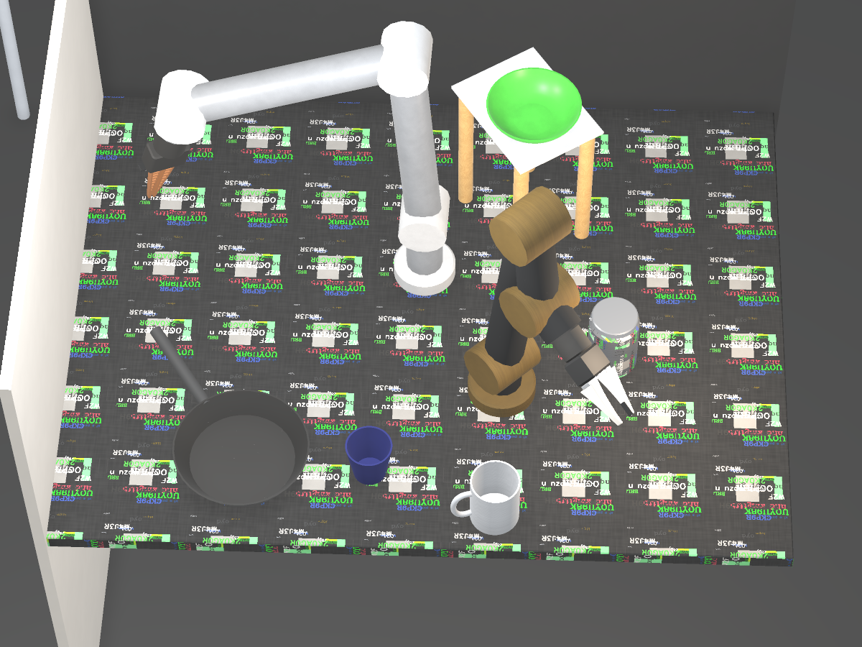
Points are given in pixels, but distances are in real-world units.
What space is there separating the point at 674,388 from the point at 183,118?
3.330ft

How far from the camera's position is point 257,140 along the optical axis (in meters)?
5.43

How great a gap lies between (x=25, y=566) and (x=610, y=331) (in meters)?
1.43

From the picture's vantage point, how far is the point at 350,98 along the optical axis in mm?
5474

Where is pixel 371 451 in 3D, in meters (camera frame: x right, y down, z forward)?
(-0.104, 0.225, 5.004)

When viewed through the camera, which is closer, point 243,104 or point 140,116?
point 243,104

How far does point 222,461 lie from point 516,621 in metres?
0.91

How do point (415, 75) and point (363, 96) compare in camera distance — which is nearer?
point (415, 75)

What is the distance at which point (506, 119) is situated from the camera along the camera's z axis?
5.04 metres

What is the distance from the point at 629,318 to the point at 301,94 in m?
0.72

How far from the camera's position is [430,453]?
16.479 ft

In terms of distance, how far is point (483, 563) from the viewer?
573.4cm

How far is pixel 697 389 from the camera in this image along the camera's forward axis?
16.725ft

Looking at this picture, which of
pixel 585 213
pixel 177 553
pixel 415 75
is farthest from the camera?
pixel 177 553

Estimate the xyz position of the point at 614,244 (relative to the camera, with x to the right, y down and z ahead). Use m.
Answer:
(0.340, -0.146, 5.284)

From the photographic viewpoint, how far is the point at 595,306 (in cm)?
503.3

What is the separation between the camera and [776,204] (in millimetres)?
5336
